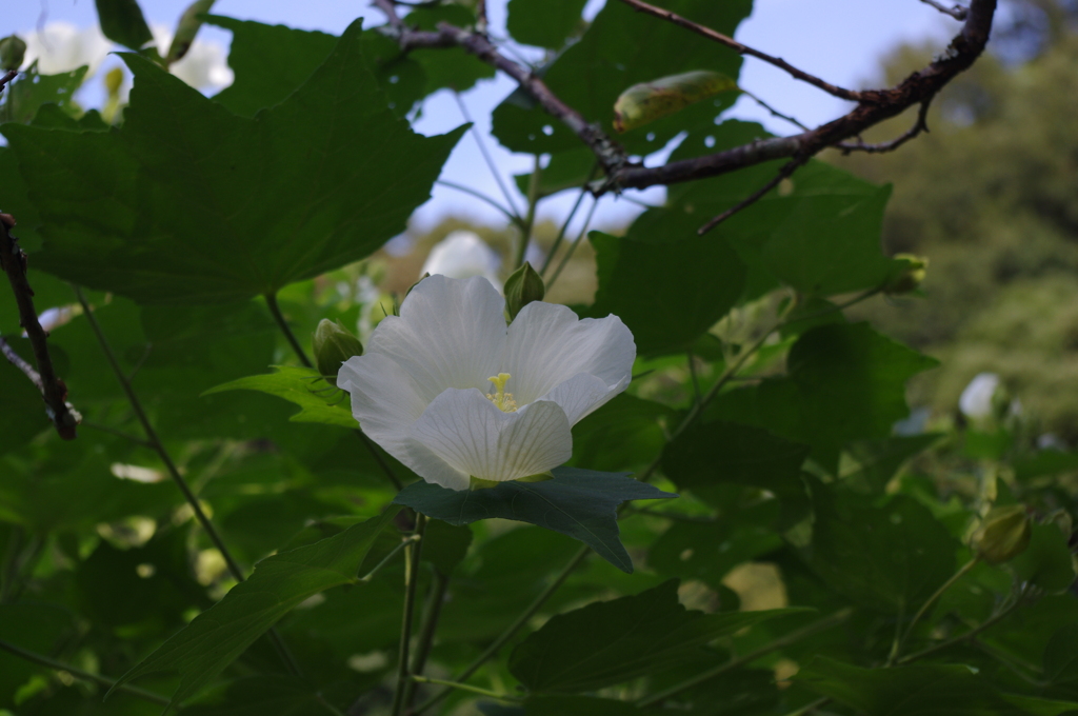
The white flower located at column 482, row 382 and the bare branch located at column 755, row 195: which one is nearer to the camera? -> white flower
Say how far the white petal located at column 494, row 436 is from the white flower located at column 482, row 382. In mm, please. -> 49
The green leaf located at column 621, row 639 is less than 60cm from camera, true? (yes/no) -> yes
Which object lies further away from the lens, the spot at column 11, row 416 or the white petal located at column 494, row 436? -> spot at column 11, row 416
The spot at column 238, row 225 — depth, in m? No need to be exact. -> 0.44
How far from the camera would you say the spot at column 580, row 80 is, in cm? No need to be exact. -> 54
